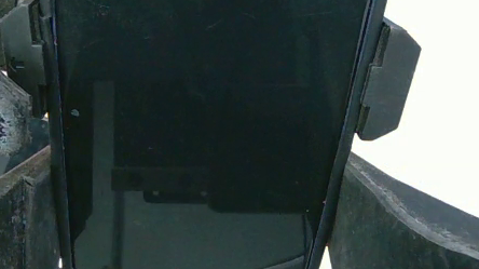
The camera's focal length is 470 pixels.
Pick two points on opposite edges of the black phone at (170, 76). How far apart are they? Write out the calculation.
Physical span ≈ 7.2 cm
Endpoints: (50, 76), (365, 76)
Span in the image = 365 - 50 = 315 px
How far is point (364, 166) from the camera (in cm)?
11.6
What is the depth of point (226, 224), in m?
0.125
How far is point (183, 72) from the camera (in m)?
0.107
